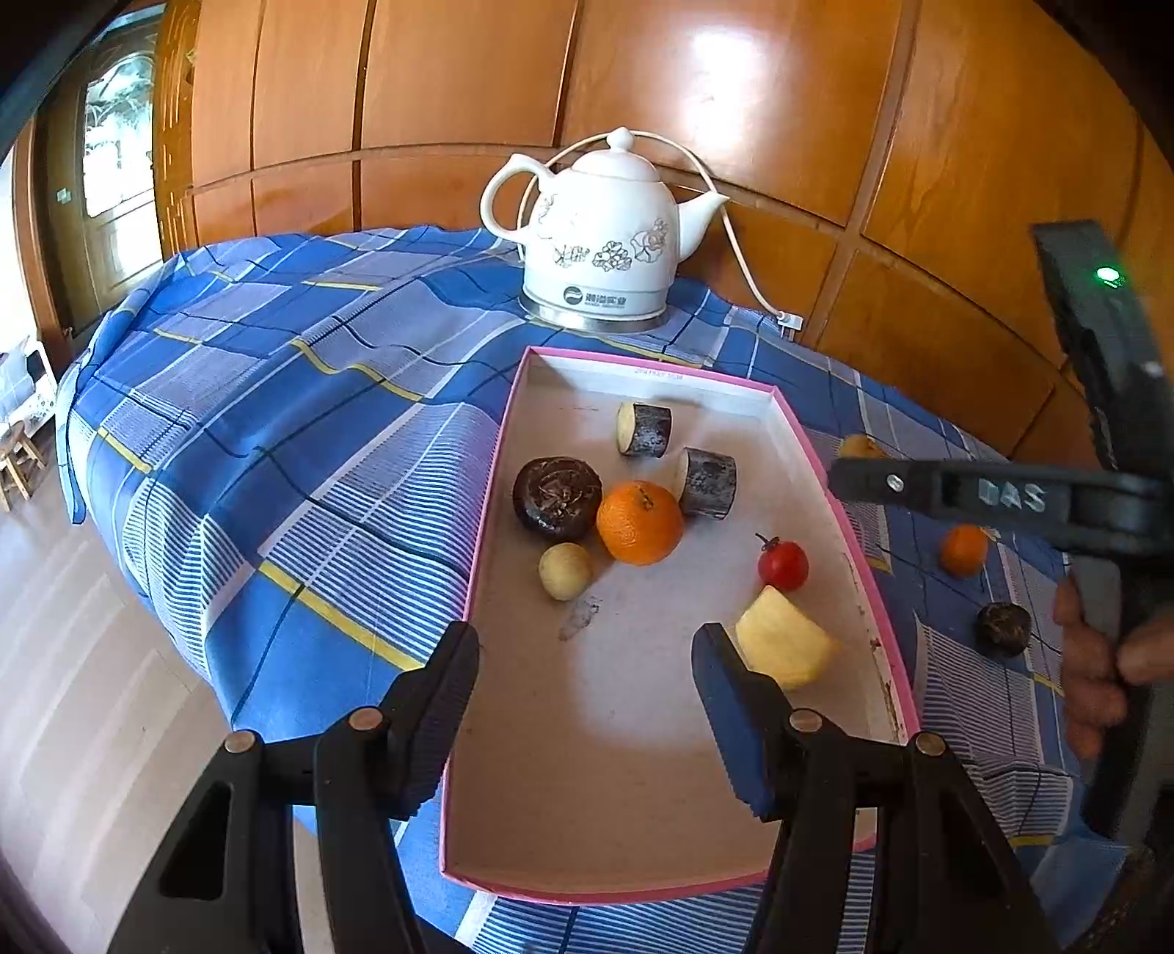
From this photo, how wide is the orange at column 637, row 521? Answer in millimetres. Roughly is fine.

38 mm

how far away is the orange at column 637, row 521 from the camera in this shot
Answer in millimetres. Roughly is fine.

193 mm

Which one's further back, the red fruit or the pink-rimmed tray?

the red fruit

